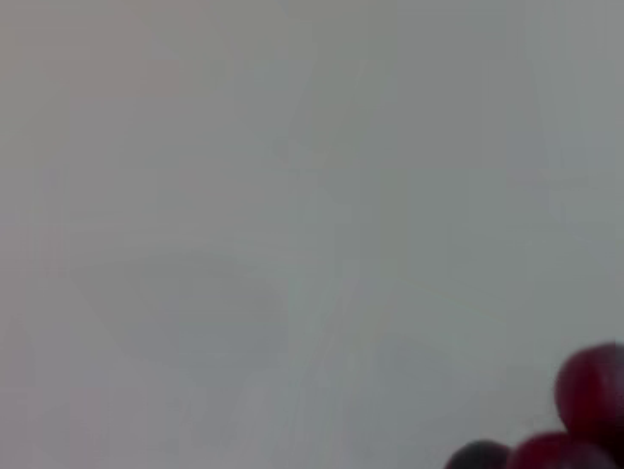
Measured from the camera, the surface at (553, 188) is 0.306 metres away.
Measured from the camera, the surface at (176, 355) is 0.256 metres away.
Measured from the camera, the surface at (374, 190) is 0.302 metres away.
